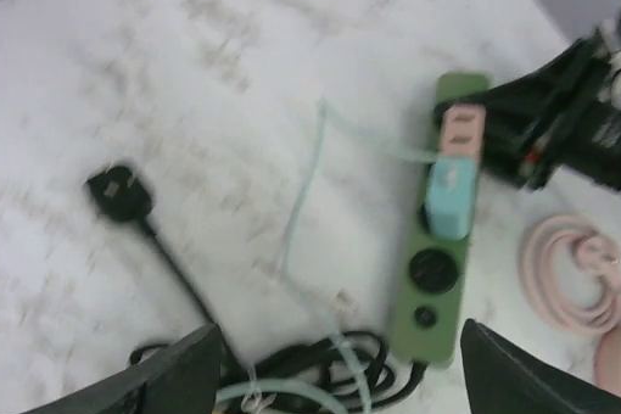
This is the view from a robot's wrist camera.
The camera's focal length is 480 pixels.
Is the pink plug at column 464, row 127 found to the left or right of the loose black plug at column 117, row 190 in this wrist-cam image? Right.
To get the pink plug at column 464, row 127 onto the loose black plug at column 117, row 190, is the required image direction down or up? Down.
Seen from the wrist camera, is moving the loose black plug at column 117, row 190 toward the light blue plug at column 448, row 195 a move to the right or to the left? Right.
